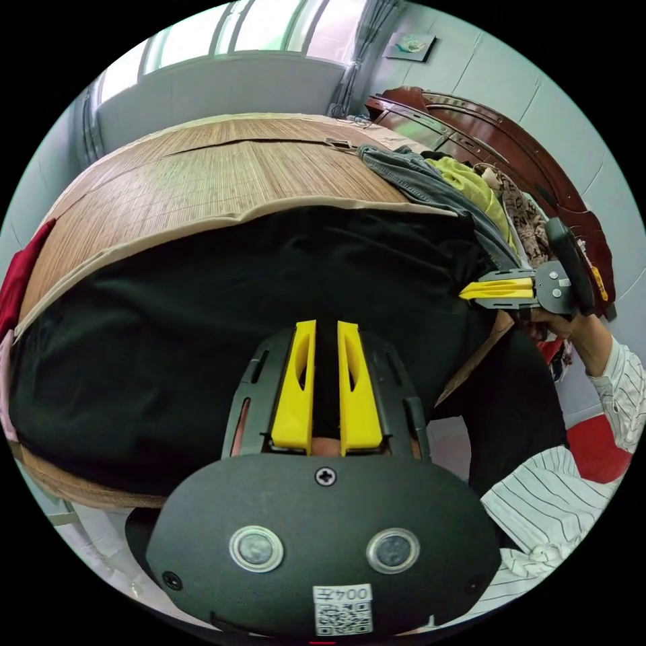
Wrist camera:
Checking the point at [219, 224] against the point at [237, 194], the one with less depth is the point at [219, 224].
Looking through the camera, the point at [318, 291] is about 199 millimeters away.
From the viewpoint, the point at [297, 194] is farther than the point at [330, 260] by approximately 89 millimeters.
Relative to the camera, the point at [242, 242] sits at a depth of 202 millimeters.
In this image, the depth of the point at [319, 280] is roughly 202 millimeters.
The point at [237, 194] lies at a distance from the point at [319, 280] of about 260 millimeters.
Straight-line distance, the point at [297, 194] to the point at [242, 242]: 187 millimeters.
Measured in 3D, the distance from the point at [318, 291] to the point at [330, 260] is 44 millimeters.
